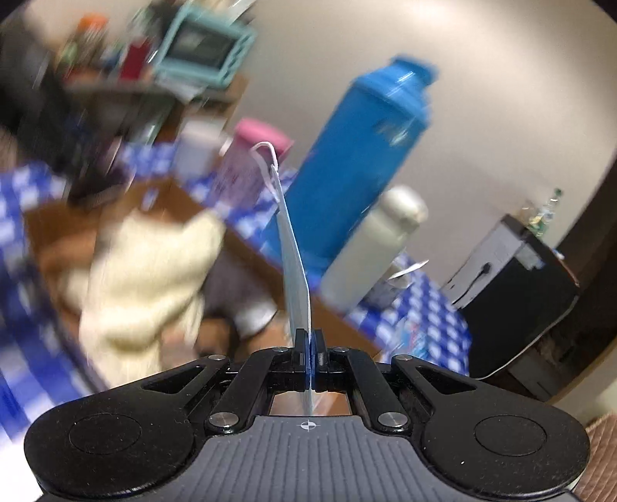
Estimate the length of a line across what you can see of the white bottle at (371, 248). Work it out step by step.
Actual span ~ 6.4 cm
Opposite edges: (352, 234), (391, 263)
Apparent span = sqrt((391 - 352)**2 + (263 - 234)**2) = 49 px
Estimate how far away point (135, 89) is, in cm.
67.0
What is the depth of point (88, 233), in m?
0.26
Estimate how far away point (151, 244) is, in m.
0.23
